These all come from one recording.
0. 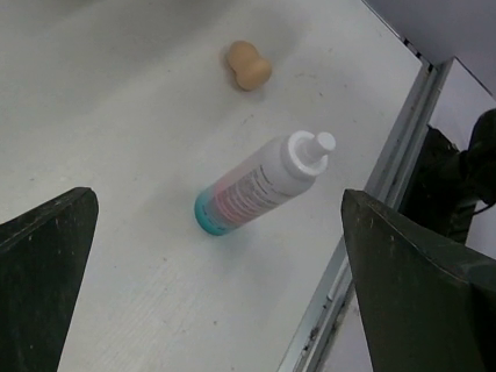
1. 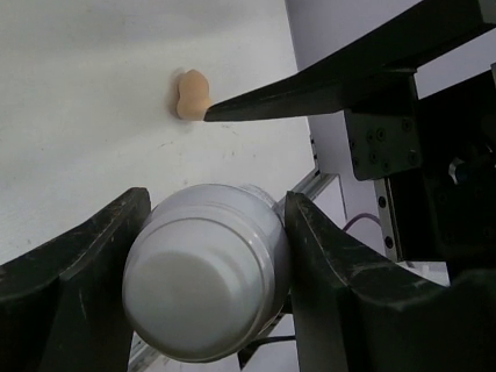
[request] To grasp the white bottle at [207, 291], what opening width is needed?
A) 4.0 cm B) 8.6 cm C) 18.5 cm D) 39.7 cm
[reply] A)
